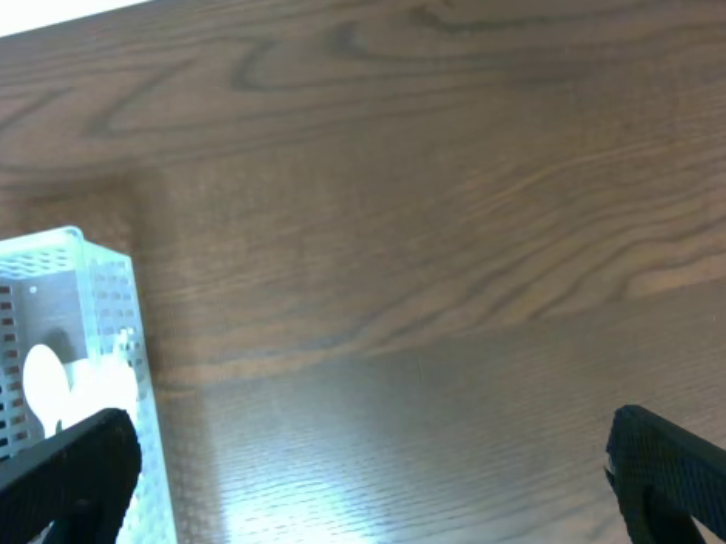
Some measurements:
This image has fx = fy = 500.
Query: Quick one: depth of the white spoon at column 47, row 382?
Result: The white spoon at column 47, row 382 sits about 0.409 m away.
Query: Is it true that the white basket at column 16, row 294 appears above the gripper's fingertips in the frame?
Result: Yep.
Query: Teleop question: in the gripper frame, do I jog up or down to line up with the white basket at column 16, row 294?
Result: Move down.
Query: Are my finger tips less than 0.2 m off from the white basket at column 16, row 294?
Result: Nope
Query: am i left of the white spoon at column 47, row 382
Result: Nope
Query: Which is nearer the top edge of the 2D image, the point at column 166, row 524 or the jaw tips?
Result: The jaw tips are nearer the top of the 2D image than the point at column 166, row 524.
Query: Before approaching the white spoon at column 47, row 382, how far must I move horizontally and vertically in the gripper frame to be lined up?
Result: Shift 0.262 m left and 0.187 m down.
